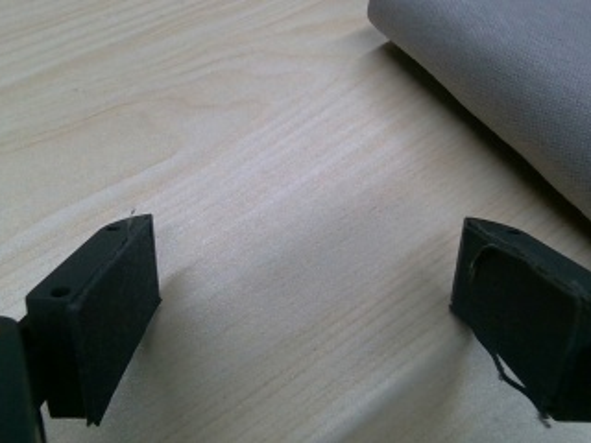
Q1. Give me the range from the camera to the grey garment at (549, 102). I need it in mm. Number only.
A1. 103

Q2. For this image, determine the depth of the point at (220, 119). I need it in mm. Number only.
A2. 131

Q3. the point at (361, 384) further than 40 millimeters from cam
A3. Yes.

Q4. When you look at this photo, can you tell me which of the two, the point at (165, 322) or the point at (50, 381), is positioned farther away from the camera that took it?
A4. point at (165, 322)

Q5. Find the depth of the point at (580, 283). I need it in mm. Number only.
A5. 66

